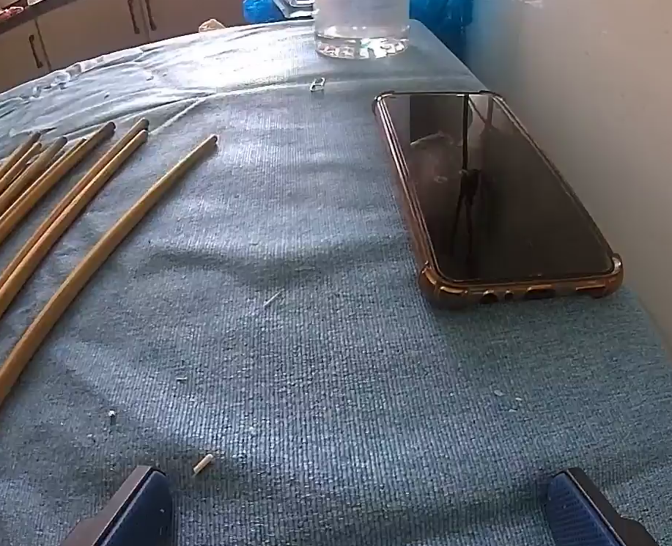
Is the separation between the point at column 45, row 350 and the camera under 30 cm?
Yes.
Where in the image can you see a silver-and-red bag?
Not in frame.
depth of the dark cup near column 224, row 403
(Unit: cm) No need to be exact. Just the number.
Not found.
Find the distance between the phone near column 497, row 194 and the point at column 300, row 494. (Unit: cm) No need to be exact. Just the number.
14
